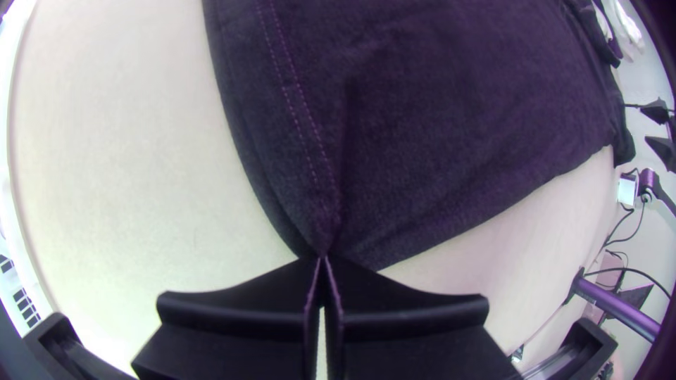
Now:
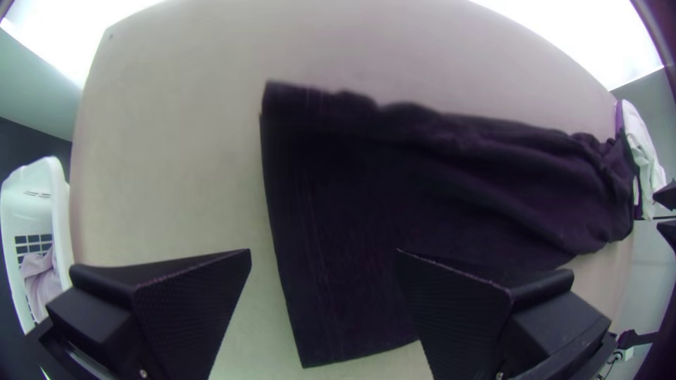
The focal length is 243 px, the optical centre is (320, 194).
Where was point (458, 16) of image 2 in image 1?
out of view
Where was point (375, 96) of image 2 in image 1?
out of view
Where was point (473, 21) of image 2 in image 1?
out of view
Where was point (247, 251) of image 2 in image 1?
on the gripper
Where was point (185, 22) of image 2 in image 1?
out of view
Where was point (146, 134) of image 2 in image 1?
out of view
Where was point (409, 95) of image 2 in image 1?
out of view
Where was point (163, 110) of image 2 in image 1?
out of view
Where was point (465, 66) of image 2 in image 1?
out of view
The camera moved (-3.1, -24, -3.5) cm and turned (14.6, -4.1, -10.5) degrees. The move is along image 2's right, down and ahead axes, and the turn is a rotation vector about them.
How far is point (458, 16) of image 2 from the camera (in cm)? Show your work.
Match in image 1: out of view, so can't triangulate
Depth by eye: about 17.5 cm
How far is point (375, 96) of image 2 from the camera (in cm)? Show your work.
Match in image 1: out of view, so can't triangulate
Depth by eye: about 16.1 cm
